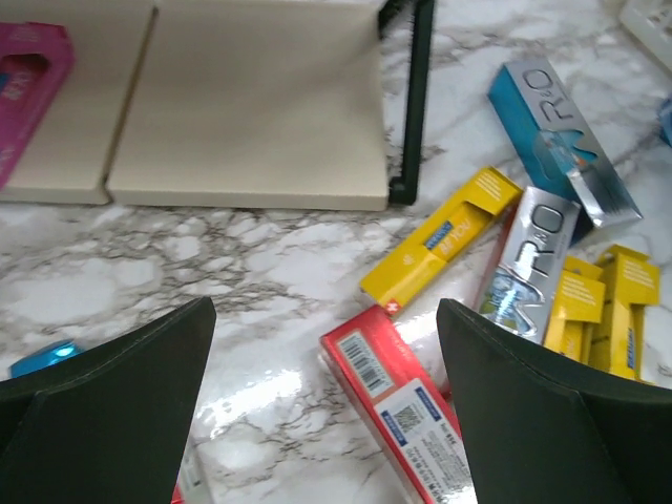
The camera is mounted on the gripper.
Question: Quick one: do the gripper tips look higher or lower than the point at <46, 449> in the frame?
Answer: higher

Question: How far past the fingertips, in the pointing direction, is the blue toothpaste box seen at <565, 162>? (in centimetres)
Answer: 21.0 centimetres

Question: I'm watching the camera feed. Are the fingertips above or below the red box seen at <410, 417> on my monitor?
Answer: above

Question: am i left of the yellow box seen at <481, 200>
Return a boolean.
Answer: true

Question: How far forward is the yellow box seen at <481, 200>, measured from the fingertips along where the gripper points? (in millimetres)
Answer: 172 millimetres

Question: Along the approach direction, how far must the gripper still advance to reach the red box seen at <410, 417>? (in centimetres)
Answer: 0.9 centimetres

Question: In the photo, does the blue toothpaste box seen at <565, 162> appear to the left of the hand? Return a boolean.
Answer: false

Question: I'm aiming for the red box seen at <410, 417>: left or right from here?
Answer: right

